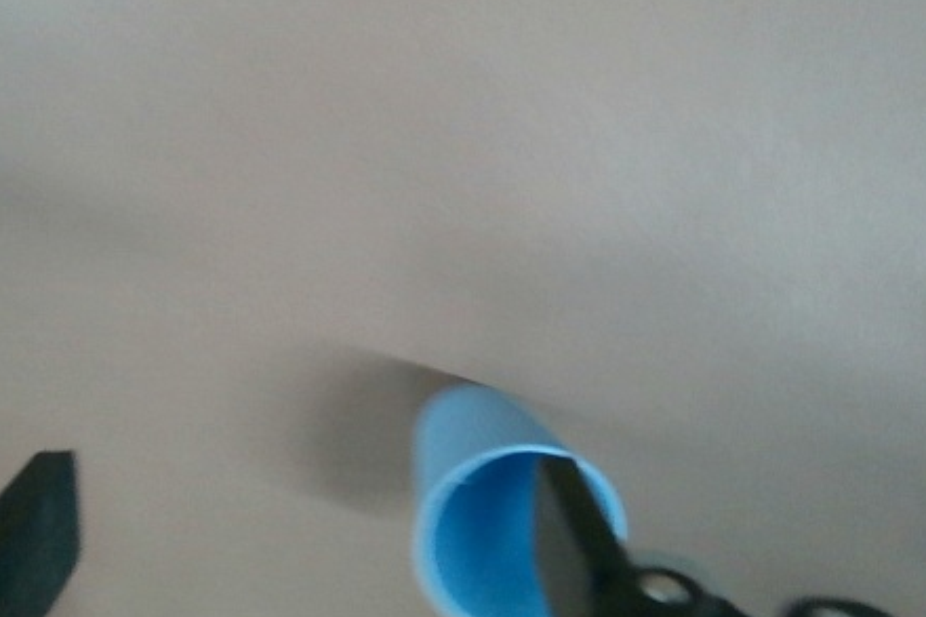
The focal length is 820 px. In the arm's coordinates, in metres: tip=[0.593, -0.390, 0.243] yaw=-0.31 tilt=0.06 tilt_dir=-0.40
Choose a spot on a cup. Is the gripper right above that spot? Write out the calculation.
Cup: at (482, 447)
Going straight down, the gripper lands at: (306, 282)
Offset right in the picture ≈ 0.067 m
Offset up in the picture ≈ -0.048 m
Picture right, in the arm's axes = (cos(yaw), sin(yaw)) = (cos(-0.31), sin(-0.31)) = (0.952, -0.305)
Picture up, in the arm's axes = (-sin(yaw), cos(yaw)) = (0.305, 0.952)
Move = offset right · picture right + offset up · picture up = 0.067 · (0.952, -0.305) + (-0.048) · (0.305, 0.952) = (0.049, -0.066) m
Target = tip + move = (0.593, -0.390) + (0.049, -0.066) = (0.642, -0.456) m
Distance to move = √(0.049² + (-0.066)²) = 0.082 m
Lined up (within 0.02 m)? 0.082 ≥ 0.02, so no
